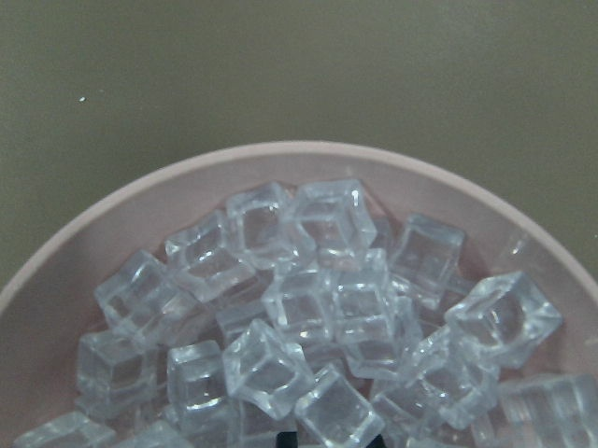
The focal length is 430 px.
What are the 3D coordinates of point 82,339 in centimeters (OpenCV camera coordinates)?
(-7.0, 3.6, 14.0)

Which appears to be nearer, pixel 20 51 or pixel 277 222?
pixel 277 222

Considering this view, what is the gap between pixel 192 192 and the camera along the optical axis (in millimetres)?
132

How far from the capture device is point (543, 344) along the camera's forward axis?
0.14 meters

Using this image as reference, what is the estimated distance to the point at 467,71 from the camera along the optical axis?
22.6 cm

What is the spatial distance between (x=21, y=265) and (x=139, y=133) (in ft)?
0.29

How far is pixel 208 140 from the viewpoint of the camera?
22.3cm

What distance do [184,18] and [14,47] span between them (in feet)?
0.30

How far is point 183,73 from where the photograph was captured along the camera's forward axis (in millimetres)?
227

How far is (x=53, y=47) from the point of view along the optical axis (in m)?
0.23

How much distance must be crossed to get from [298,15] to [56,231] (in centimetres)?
16.7

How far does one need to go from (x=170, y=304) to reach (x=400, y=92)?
0.16m

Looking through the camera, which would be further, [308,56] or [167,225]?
[308,56]

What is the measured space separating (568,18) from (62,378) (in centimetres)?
28.7

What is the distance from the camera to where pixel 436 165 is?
0.22m

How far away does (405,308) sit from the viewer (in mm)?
144

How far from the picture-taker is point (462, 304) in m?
0.14

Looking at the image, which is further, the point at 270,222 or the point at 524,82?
the point at 524,82

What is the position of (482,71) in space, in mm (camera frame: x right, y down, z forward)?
(95, -81, 226)

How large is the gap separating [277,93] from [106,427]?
0.17 m

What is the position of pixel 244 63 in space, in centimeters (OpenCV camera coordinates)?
(-2.9, -8.6, 22.7)
